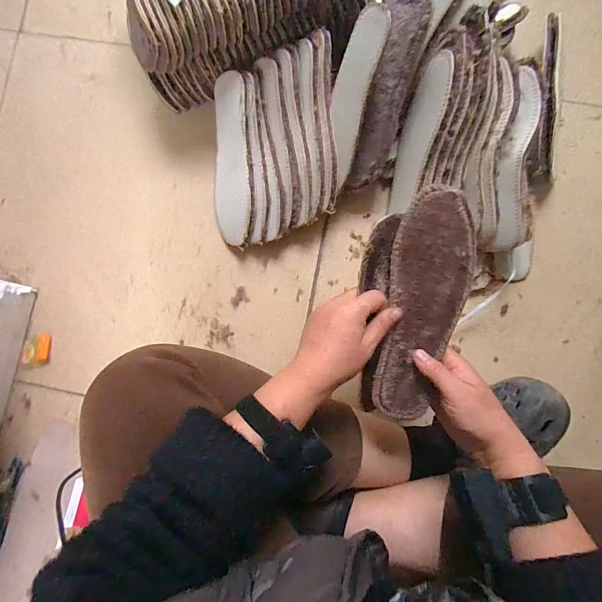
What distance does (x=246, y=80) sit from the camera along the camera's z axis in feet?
1.63

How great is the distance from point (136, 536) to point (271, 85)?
1.809 ft

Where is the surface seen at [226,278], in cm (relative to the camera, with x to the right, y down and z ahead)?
(-12.3, -3.8, 57.2)

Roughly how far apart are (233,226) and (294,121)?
0.579ft

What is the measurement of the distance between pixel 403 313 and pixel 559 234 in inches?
13.92

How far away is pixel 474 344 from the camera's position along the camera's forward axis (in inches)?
20.84

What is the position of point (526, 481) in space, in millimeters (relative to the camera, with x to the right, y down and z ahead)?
(198, 158, 305)

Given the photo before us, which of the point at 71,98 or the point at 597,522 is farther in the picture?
the point at 71,98

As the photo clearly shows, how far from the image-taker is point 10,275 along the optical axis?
609 millimetres

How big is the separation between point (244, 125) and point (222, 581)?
0.52 m

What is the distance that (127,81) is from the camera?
24.53 inches

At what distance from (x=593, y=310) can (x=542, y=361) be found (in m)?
0.11

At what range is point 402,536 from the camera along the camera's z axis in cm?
40.2

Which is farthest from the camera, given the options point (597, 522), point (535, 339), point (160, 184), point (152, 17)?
point (160, 184)

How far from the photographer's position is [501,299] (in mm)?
532

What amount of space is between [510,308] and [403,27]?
409 millimetres

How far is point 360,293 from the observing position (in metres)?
0.37

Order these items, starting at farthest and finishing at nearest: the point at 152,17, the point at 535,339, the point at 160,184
the point at 160,184 → the point at 535,339 → the point at 152,17

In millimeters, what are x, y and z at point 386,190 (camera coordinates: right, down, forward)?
(136, -175, 552)

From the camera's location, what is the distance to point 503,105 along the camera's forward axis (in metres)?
0.45

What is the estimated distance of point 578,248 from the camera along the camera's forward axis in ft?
1.77

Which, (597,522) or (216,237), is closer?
(597,522)

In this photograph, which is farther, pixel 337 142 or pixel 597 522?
pixel 337 142
